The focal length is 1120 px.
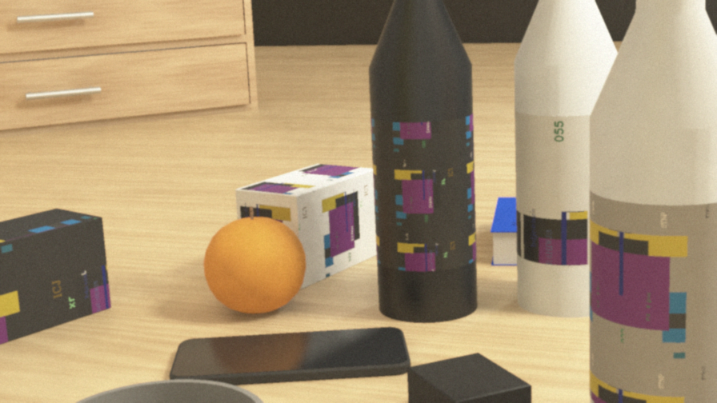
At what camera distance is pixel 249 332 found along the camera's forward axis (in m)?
0.827

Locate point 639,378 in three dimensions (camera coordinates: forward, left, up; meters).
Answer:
(0.546, -0.137, -0.086)

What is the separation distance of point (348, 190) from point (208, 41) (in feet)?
3.309

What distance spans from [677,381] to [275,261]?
0.368 m

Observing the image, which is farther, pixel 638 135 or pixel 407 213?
pixel 407 213

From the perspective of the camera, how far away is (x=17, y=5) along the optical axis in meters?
1.757

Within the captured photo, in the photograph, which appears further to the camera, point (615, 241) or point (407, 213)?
point (407, 213)

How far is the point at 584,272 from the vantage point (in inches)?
32.19

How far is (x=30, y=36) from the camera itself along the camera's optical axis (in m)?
1.774

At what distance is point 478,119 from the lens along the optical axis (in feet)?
5.747

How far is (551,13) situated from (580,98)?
64 millimetres

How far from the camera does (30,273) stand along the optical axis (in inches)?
32.93

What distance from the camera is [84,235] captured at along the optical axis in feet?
2.855

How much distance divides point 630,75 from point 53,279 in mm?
500

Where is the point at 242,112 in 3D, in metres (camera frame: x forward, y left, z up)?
(1.949, 0.201, 0.155)

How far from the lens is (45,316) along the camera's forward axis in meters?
0.851

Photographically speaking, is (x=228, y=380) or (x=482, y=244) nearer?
(x=228, y=380)
